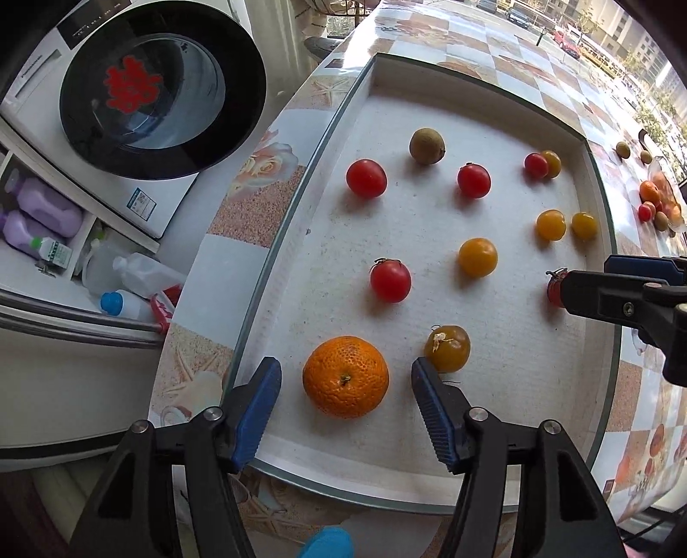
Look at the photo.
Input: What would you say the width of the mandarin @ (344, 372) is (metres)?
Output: Just about 0.035 m.
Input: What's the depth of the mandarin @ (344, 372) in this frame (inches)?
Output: That's 3.9 in.
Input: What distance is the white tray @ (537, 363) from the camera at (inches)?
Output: Its depth is about 4.9 in.
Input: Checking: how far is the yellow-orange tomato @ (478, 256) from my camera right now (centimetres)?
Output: The camera is 12.4 cm from the yellow-orange tomato @ (478, 256).
